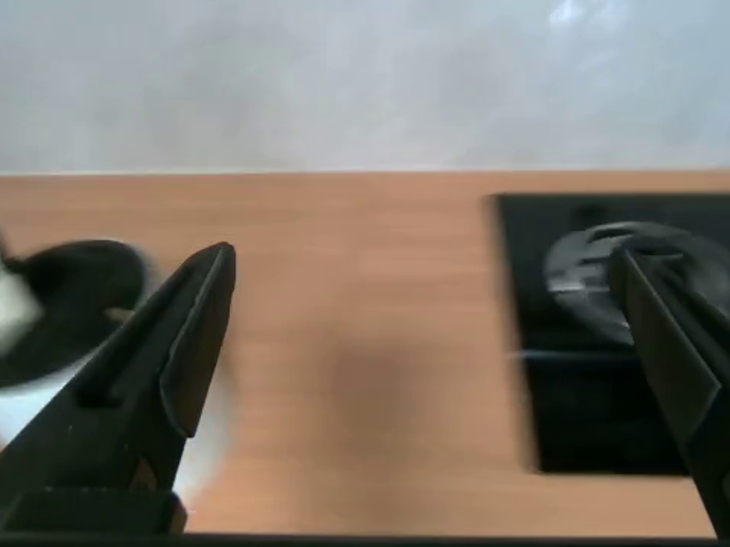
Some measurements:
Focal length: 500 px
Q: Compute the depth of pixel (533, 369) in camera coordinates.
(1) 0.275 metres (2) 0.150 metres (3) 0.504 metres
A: 3
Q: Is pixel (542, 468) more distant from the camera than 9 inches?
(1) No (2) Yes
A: 2
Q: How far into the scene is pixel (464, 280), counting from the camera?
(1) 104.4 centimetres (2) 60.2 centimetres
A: 2
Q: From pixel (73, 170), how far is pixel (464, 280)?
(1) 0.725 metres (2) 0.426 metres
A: 1
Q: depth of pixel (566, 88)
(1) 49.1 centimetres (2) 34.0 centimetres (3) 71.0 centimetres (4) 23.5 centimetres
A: 3
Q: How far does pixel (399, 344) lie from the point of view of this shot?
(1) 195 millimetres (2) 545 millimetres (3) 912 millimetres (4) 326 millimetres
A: 2
